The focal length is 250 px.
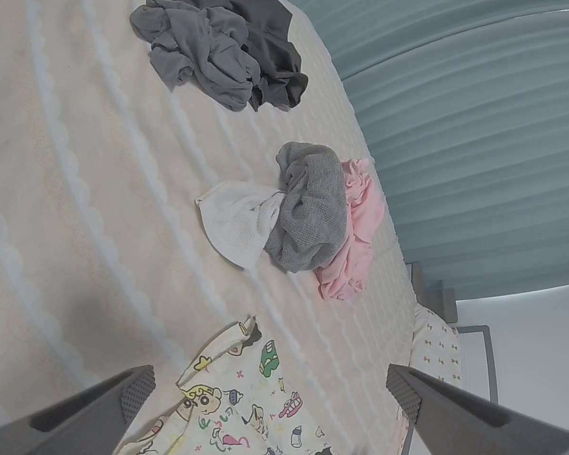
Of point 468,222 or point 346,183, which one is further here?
point 468,222

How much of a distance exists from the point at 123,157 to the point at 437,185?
158.1 centimetres

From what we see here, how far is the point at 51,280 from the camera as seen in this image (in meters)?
0.141

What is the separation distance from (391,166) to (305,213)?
4.333 ft

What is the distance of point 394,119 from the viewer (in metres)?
1.301

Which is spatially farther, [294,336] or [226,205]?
[294,336]

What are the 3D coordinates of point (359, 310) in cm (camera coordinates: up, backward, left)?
(-21.5, -61.3, -19.8)

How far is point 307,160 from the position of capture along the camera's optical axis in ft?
1.248

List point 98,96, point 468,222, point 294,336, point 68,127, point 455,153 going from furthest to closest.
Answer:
point 468,222 → point 455,153 → point 294,336 → point 98,96 → point 68,127

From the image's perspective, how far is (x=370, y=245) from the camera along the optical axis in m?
0.459

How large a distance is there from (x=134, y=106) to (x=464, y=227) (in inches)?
68.93

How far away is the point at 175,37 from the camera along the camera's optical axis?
24.9 centimetres

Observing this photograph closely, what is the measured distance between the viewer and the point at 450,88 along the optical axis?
1.090m

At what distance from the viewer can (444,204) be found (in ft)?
4.548

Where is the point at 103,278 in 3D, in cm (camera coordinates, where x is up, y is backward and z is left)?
(-4.2, -17.8, 15.5)

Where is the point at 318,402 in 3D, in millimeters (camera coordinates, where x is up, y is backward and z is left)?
(-317, -384, -67)

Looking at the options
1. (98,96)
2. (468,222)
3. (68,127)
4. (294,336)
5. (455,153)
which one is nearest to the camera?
(68,127)

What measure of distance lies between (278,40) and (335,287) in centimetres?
47.7

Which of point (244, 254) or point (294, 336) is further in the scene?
point (294, 336)

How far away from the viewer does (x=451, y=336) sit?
1191 mm

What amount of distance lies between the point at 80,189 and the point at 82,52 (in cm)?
16.4

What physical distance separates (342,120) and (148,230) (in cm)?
87.1

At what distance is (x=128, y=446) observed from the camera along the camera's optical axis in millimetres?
141
